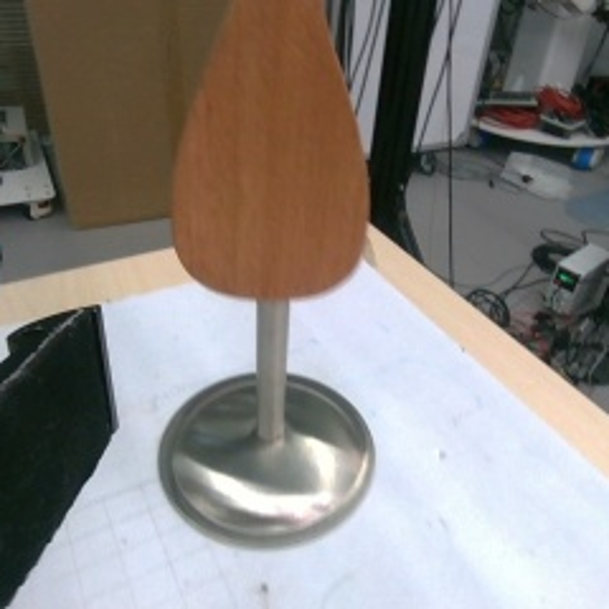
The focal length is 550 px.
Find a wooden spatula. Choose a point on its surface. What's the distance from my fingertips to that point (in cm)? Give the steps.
Where the fingertips would meet: at (358, 336), depth ≈ 11.2 cm
Wooden spatula: at (272, 171), depth ≈ 20.1 cm
Forward = object depth - fingertip depth = 20.1 - 11.2 = 8.9 cm
Right of the fingertips ≈ -2.4 cm
Down from the fingertips ≈ -5.5 cm
Total distance = √(forward² + right² + down²) = √(8.9² + (-2.4)² + (-5.5)²) = 10.7 cm
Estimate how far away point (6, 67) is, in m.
2.12
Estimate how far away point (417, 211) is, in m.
2.16
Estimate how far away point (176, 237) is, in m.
0.21
